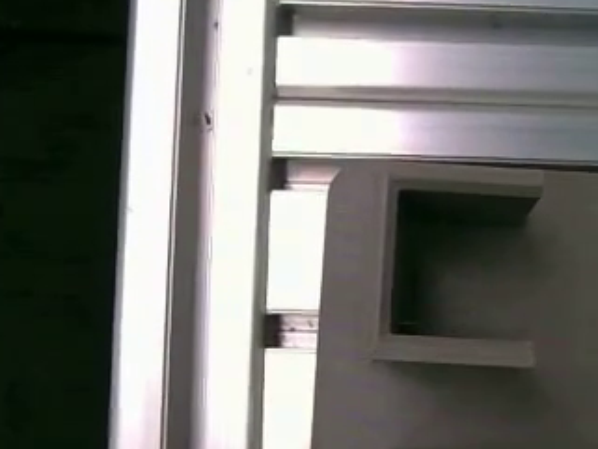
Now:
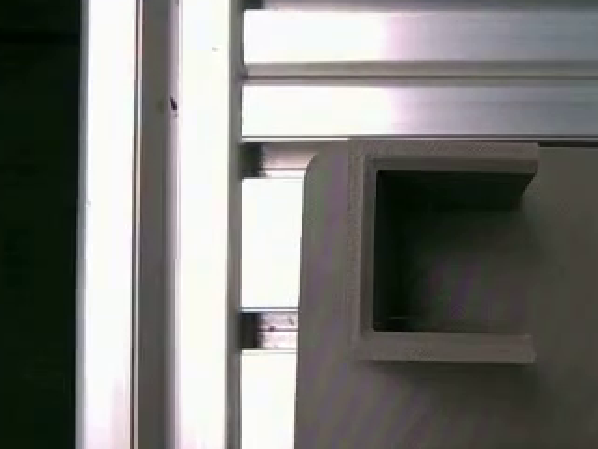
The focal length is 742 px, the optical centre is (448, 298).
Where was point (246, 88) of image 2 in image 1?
[277, 108]
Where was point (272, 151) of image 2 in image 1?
[299, 166]
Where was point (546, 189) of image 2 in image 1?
[550, 210]
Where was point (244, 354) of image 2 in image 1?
[267, 353]
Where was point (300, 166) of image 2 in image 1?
[325, 181]
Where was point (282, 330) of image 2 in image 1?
[302, 331]
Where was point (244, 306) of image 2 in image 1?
[269, 308]
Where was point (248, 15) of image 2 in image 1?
[281, 41]
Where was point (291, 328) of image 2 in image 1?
[311, 330]
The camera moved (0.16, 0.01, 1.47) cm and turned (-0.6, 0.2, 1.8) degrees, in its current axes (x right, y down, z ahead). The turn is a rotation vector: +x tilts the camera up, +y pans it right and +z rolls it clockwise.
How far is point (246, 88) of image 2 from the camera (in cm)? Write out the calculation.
Match in image 1: (277, 108)
Lens distortion: small
With the camera's turn undone = (277, 108) rotated by (0.6, -0.2, -1.8) degrees = (268, 105)
Shift in x = 268 − 246 = 22 px
Pixels from centre = 268 − 448 = -180 px
Depth = (focal length × move right − pixels from centre × move ahead) / shift = (742 × 0.16 − (-180) × 1.47) / 22 = (118.72 − (-264.6)) / 22 = 383.32 / 22 = 17.4 cm
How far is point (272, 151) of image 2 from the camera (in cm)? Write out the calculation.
Match in image 1: (299, 166)
Lens distortion: small
With the camera's turn undone = (299, 166) rotated by (0.6, -0.2, -1.8) degrees = (292, 163)
Shift in x = 292 − 272 = 20 px
Pixels from centre = 292 − 448 = -156 px
Depth = (focal length × move right − pixels from centre × move ahead) / shift = (742 × 0.16 − (-156) × 1.47) / 20 = (118.72 − (-229.32)) / 20 = 348.04 / 20 = 17.4 cm
